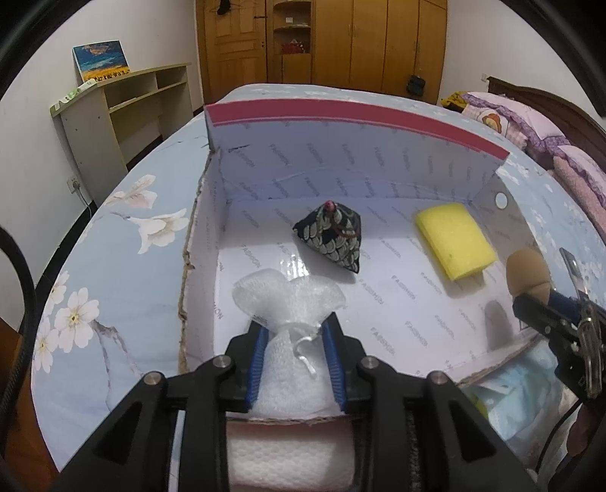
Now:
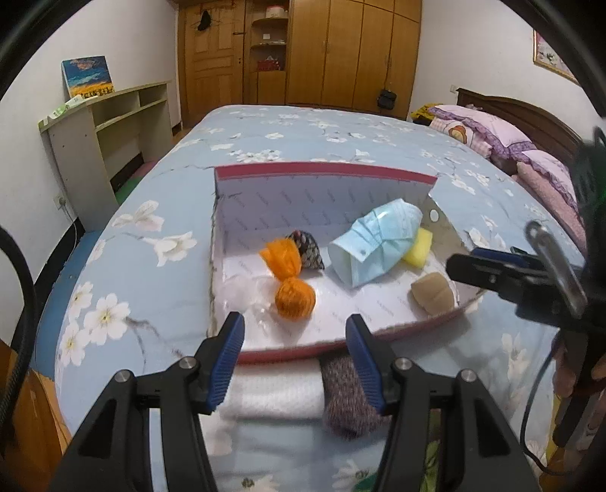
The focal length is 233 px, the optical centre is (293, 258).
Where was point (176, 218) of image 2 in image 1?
[172, 192]
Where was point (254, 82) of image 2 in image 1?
[278, 65]
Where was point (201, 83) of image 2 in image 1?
[224, 66]
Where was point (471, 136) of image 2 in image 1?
[506, 125]
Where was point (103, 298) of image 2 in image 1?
[76, 293]
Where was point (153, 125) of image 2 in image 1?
[174, 107]
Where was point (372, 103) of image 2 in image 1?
[401, 88]
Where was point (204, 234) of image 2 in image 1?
hidden
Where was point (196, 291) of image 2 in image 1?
[179, 290]
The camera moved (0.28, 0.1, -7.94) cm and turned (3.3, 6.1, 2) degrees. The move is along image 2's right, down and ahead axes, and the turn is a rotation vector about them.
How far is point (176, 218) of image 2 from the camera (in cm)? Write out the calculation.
Same point in image 1: (172, 192)
Lens distortion: too large to triangulate
Estimated depth ≈ 29.8 cm
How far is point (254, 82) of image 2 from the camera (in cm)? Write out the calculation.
Same point in image 1: (278, 65)
Lens distortion: too large to triangulate
Estimated depth ≈ 229.0 cm
